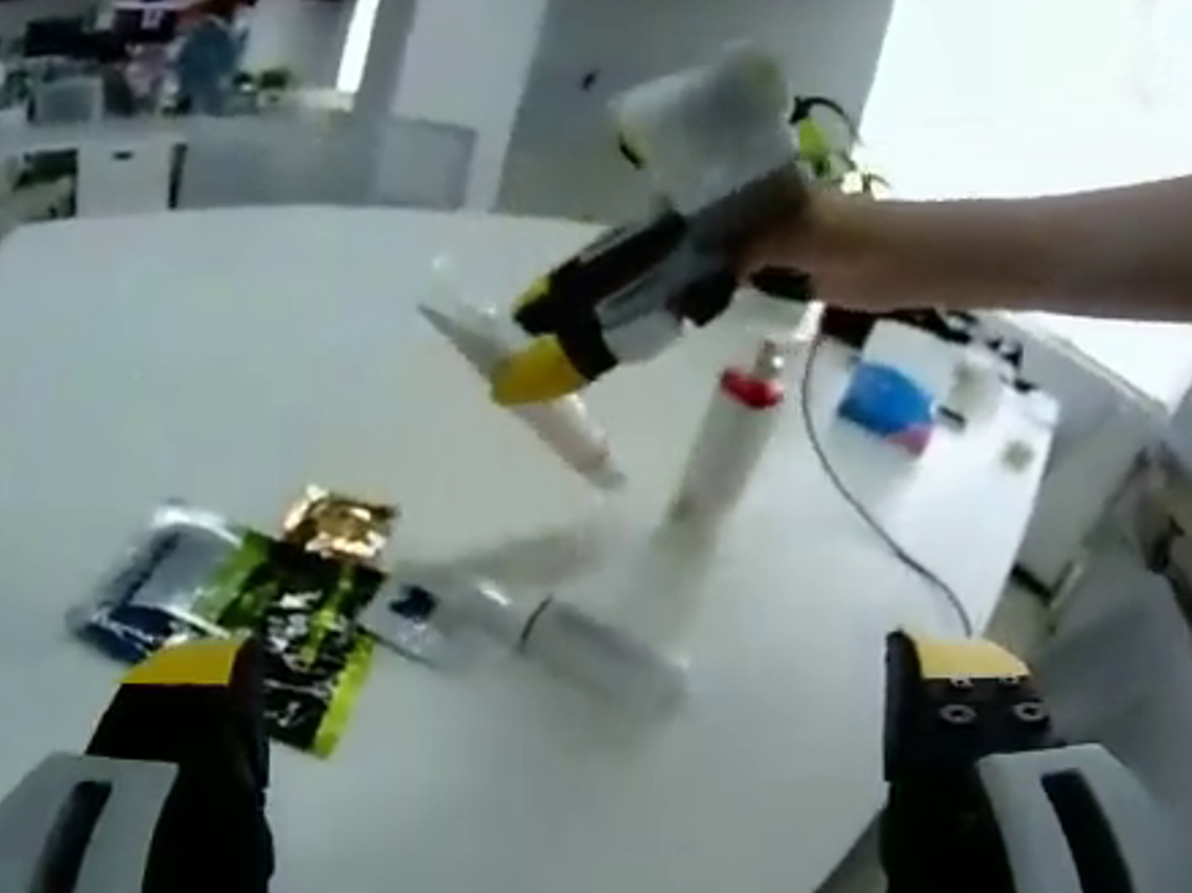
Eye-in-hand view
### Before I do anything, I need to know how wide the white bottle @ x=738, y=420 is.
42 millimeters

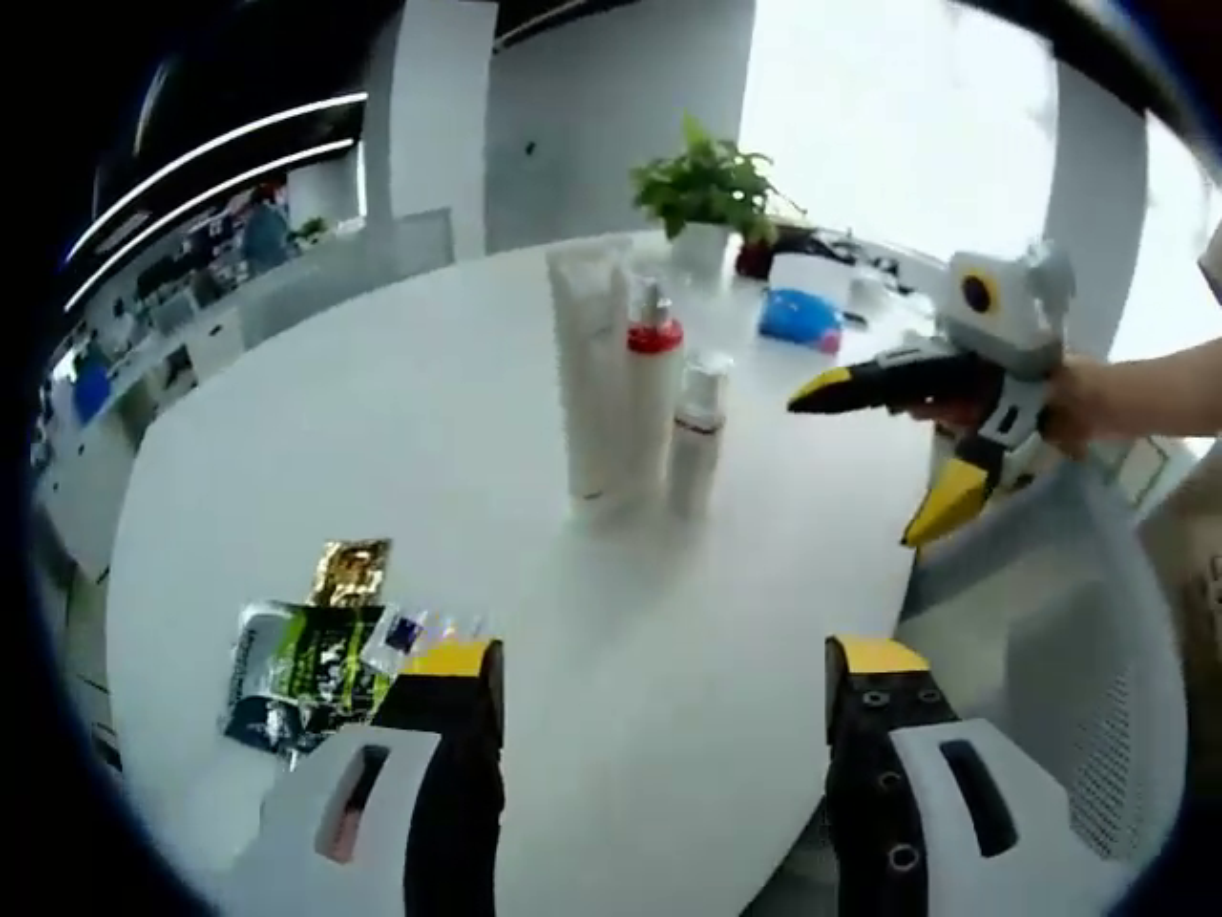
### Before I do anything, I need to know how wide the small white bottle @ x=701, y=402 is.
29 millimeters

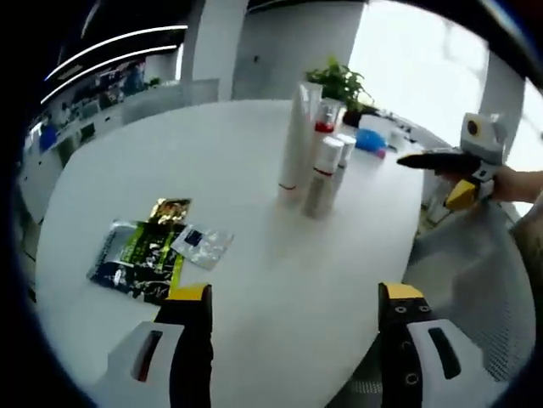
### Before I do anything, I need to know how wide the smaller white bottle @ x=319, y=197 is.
27 millimeters

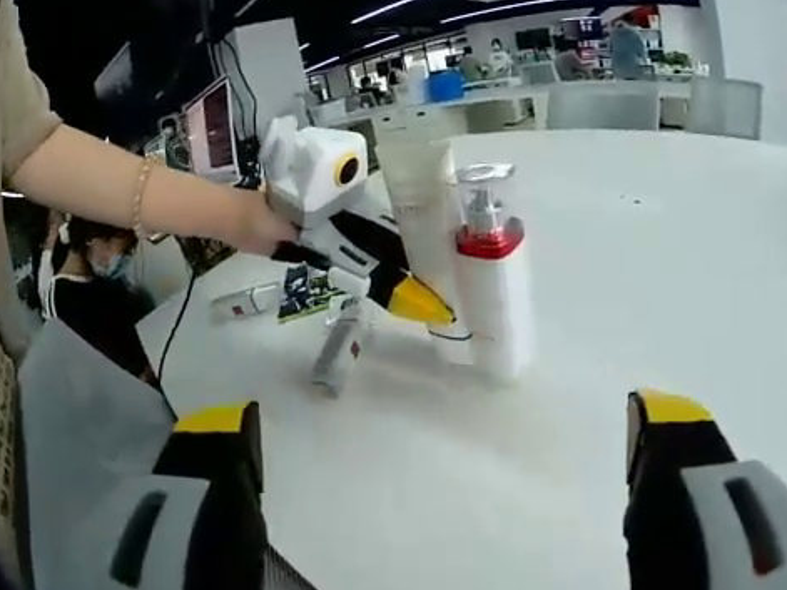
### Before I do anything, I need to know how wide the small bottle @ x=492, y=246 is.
47 millimeters

